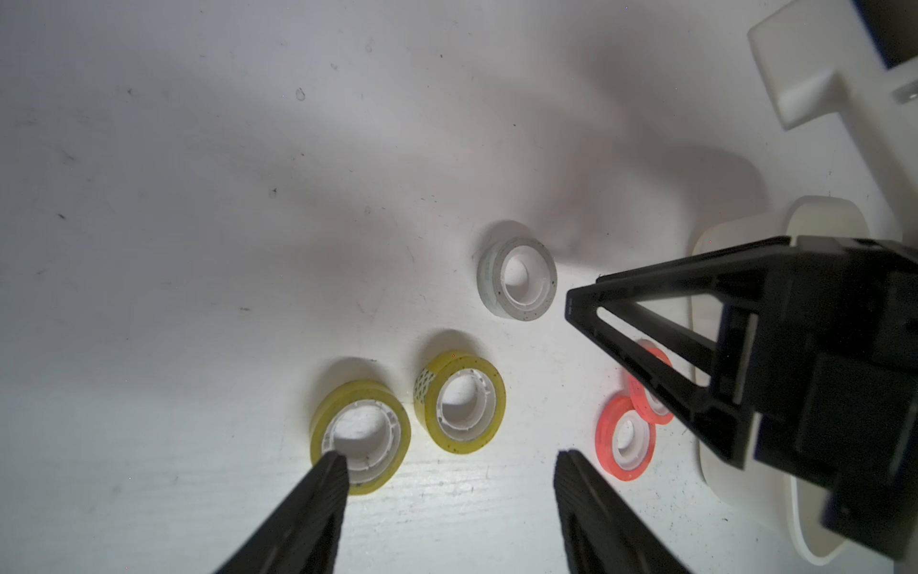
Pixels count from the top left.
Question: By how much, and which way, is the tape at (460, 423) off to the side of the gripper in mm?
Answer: Right: 3 millimeters.

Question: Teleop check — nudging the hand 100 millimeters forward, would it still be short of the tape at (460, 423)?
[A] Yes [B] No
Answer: B

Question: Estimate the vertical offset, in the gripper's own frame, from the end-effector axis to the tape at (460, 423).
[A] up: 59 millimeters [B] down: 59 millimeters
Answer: B

